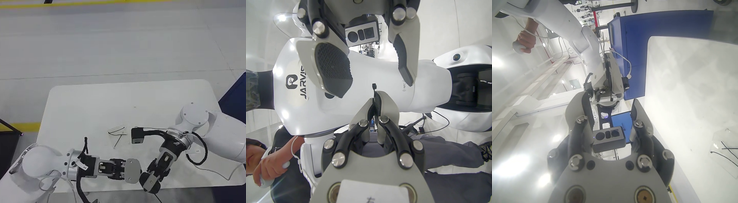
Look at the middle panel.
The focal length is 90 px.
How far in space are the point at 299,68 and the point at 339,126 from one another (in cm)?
17.3

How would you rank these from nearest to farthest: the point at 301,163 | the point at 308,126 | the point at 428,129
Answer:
1. the point at 308,126
2. the point at 301,163
3. the point at 428,129

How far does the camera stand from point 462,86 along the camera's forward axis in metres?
0.637

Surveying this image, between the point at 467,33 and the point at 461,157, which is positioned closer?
the point at 461,157

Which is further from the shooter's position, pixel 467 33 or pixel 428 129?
pixel 428 129

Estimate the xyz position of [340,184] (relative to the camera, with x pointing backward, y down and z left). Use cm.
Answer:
(-4.5, 4.8, 1.7)

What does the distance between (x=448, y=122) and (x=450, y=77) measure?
1.683 ft

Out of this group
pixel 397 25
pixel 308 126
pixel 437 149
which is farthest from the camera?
pixel 437 149

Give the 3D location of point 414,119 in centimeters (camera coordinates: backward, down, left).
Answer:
(-166.9, 42.0, -79.2)

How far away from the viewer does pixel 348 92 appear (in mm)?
244

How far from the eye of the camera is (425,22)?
1.393 metres

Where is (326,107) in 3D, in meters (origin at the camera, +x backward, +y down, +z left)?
(-0.213, 0.026, 0.107)

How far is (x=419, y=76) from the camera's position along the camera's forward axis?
319 millimetres

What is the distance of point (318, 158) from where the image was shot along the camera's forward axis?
273 mm

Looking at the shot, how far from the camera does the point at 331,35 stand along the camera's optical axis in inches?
2.64

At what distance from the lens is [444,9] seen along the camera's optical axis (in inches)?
40.47

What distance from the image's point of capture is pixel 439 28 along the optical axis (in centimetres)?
112.4

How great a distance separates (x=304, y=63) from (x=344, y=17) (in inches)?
2.08

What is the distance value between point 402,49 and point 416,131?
1.696m

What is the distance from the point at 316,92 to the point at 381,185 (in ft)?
0.682

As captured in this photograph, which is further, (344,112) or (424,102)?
(424,102)

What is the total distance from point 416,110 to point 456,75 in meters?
0.587

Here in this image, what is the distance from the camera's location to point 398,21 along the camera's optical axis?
64 millimetres
